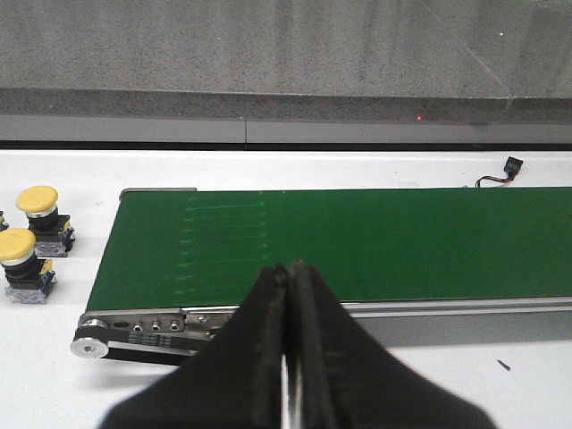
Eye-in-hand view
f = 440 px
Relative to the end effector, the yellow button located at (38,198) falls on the left.
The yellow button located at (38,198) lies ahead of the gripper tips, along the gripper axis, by 12 in.
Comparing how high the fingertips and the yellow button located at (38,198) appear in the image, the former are lower.
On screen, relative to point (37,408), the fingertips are higher.
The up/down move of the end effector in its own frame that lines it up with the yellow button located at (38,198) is 3 in down.
